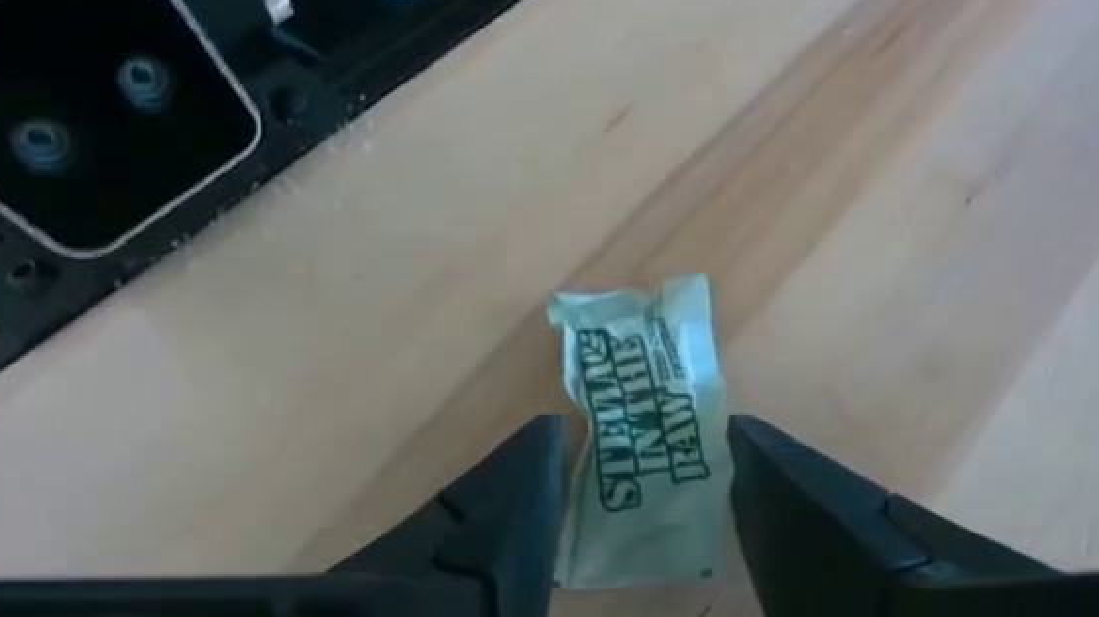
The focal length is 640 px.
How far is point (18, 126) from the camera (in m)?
0.098
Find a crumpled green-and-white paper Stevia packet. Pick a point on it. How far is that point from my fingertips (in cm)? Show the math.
Where the fingertips would meet: pixel (660, 450), depth: about 10.9 cm
Crumpled green-and-white paper Stevia packet: pixel (641, 454), depth: about 10.5 cm
Ahead = object depth - fingertip depth = 10.5 - 10.9 = -0.4 cm
Right of the fingertips: about -0.3 cm
Down from the fingertips: about 0.0 cm
Total distance = sqrt(ahead^2 + right^2 + down^2) = sqrt((-0.4)^2 + (-0.3)^2 + 0.0^2) = 0.5 cm
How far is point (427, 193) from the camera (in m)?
0.137
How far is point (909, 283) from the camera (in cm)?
12.7
